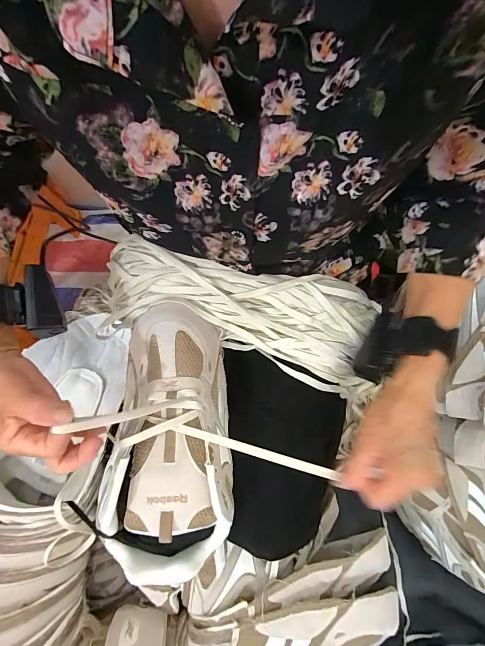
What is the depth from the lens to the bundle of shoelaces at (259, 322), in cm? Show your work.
Opposite edges: (107, 263), (360, 345)
Actual span parallel to the image plane: about 30.4 cm
Span in the image = sqrt((360 - 107)^2 + (345 - 263)^2) = 266 px
Focal length: about 330 px
Depth = focal length * actual span / span in the image = 330 * 30.4 / 266 = 37.7 cm
